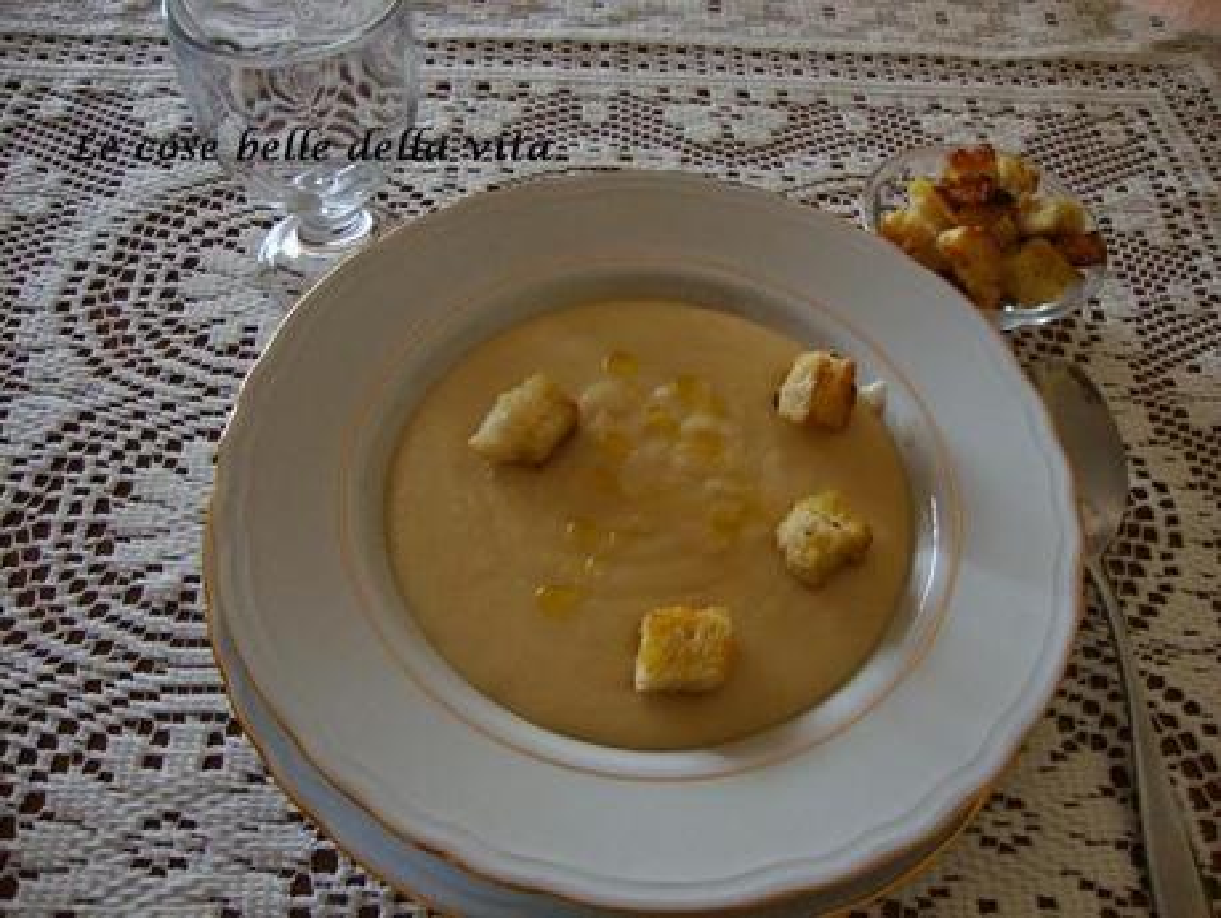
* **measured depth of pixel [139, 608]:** 19.7in
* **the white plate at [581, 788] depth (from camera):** 17.5in
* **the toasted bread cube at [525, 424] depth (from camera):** 19.4in
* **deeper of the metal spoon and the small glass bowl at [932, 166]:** the small glass bowl
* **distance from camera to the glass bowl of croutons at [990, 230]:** 22.1in
